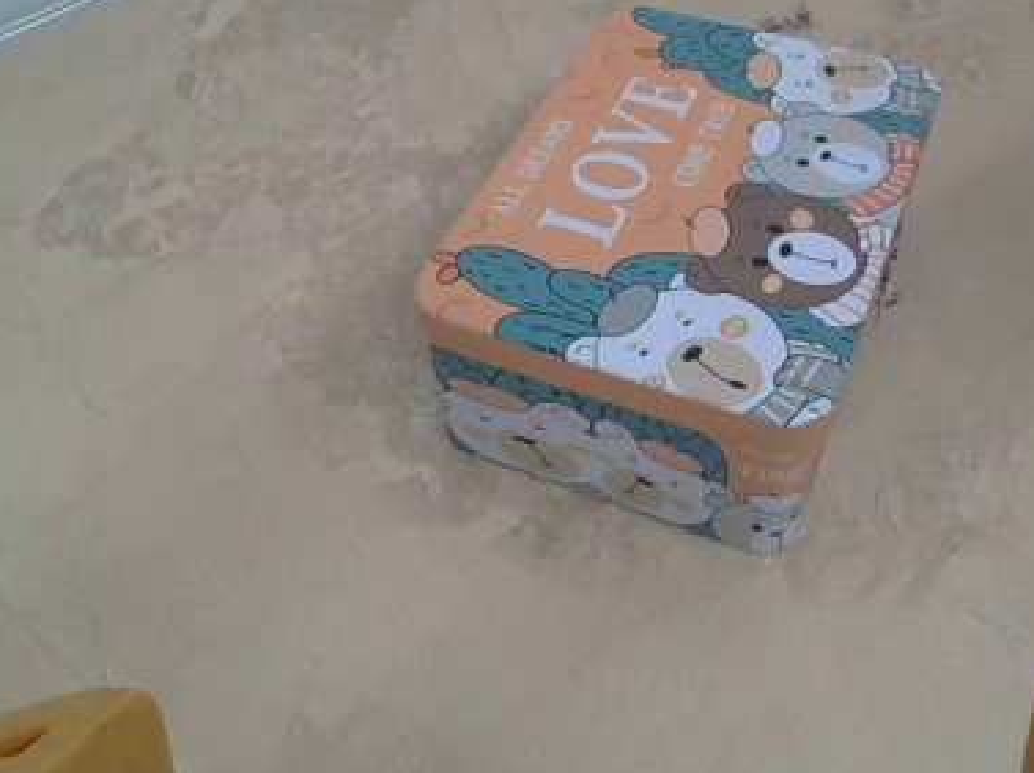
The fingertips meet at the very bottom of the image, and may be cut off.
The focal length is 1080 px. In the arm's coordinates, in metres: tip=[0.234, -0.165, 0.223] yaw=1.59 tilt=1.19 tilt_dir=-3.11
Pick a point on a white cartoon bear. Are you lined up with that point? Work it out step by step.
White cartoon bear: at (654, 478)
Where the gripper would land if it went straight down: below the picture
Offset right in the picture ≈ 0.012 m
Offset up in the picture ≈ 0.156 m
Picture right, in the arm's axes = (cos(yaw), sin(yaw)) = (cos(1.59), sin(1.59)) = (-0.019, 1.000)
Picture up, in the arm's axes = (-sin(yaw), cos(yaw)) = (-1.000, -0.019)
Move = offset right × picture right + offset up × picture up = 0.012 × (-0.019, 1.000) + 0.156 × (-1.000, -0.019) = (-0.156, 0.009) m
New position = tip + move = (0.234, -0.165) + (-0.156, 0.009) = (0.078, -0.156) m
Length of the move = √((-0.156)² + 0.009²) = 0.156 m
Lined up (within 0.02 m)? 0.156 ≥ 0.02, so no
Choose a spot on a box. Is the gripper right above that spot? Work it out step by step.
Box: at (654, 291)
Where the gripper would land if it went straight down: below the picture
Offset right in the picture ≈ 0.013 m
Offset up in the picture ≈ 0.188 m
Picture right, in the arm's axes = (cos(yaw), sin(yaw)) = (cos(1.59), sin(1.59)) = (-0.019, 1.000)
Picture up, in the arm's axes = (-sin(yaw), cos(yaw)) = (-1.000, -0.019)
Move = offset right × picture right + offset up × picture up = 0.013 × (-0.019, 1.000) + 0.188 × (-1.000, -0.019) = (-0.188, 0.009) m
New position = tip + move = (0.234, -0.165) + (-0.188, 0.009) = (0.046, -0.156) m
Length of the move = √((-0.188)² + 0.009²) = 0.188 m
Lined up (within 0.02 m)? 0.188 ≥ 0.02, so no
